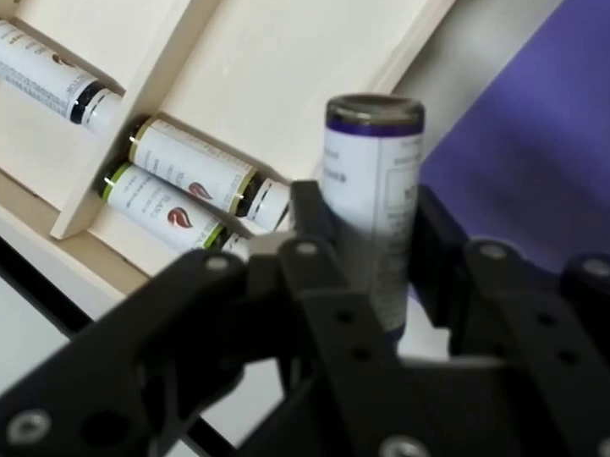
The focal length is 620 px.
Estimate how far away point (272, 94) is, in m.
0.289
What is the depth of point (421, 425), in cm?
7.3
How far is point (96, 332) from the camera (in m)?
0.099
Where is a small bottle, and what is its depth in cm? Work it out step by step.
Pixel: (10, 53)
Opposite edges: (30, 96), (57, 53)
Size in the image = sqrt((57 - 30)**2 + (96 - 53)**2) = 51 px
Real size ~ 2.4 cm
Distance from the camera = focal length * real size / size in the image = 620 * 2.4 / 51 = 29.2 cm
